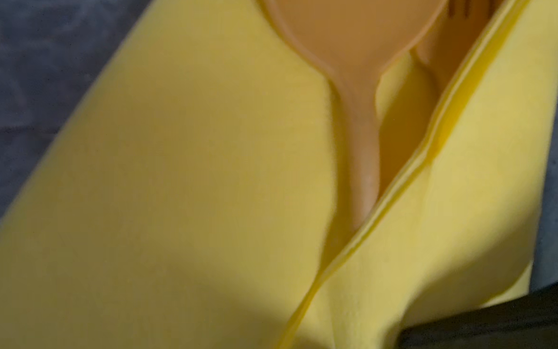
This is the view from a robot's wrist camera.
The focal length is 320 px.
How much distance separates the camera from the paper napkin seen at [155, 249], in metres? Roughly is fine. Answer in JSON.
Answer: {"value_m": 0.07}
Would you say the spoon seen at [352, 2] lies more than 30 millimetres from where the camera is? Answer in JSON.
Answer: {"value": true}
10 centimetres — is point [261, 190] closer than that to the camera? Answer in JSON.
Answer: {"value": true}
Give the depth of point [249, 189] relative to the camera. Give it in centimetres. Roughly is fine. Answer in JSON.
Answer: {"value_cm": 7}
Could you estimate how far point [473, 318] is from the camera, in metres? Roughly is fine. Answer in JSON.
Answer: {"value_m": 0.08}
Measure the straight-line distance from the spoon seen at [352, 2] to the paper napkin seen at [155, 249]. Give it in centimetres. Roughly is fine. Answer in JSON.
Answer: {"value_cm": 6}
